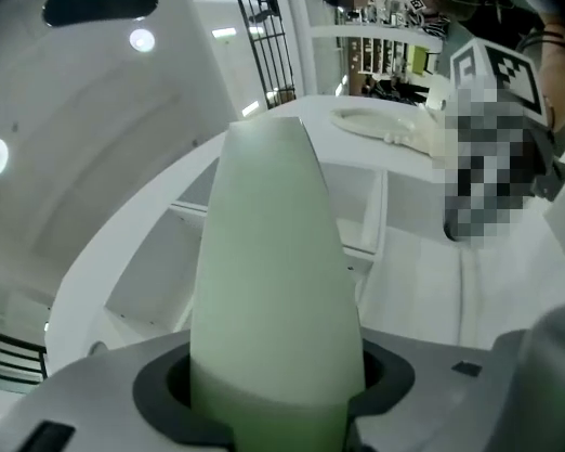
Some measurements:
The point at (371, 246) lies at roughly 303 millimeters from the camera.
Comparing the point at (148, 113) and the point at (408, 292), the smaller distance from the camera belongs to the point at (408, 292).
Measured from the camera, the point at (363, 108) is 1209 millimeters away.
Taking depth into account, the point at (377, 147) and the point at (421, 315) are 942 millimeters apart.
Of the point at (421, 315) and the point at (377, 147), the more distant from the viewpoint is the point at (377, 147).
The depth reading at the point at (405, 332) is 365 millimeters.
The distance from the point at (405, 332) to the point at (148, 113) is 5095 millimeters.
